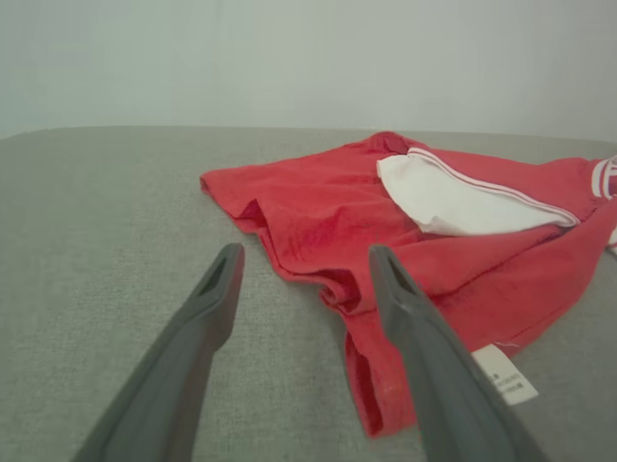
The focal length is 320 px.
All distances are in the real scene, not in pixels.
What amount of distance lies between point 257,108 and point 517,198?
1.513 feet

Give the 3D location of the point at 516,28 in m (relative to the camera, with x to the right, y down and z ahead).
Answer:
(0.380, -0.371, 0.562)

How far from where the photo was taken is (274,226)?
0.205 metres

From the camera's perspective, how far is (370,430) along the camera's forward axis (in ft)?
0.473

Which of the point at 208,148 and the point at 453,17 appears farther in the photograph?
the point at 453,17

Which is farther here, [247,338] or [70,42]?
[70,42]

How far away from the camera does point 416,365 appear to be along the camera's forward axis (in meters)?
0.072

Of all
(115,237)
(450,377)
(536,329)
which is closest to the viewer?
(450,377)

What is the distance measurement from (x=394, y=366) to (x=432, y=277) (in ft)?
0.196

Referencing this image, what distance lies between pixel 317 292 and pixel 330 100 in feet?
1.611

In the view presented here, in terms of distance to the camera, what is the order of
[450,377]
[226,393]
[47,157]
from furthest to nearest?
[47,157], [226,393], [450,377]

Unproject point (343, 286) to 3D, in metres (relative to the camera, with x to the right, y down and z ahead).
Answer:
(0.019, 0.030, 0.173)

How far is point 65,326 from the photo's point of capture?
0.540 ft

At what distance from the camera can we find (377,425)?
0.146 m

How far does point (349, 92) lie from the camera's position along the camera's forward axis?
1.925 ft

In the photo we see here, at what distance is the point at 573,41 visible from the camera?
592 millimetres

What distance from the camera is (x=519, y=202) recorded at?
252 millimetres

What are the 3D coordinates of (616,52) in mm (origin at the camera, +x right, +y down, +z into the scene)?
(628, -363, 617)

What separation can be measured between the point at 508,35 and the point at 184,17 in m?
0.573

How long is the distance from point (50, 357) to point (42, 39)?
0.561 meters

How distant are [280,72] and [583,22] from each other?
58.3cm

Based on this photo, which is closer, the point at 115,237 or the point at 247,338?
the point at 247,338

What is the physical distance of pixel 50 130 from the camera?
391 mm
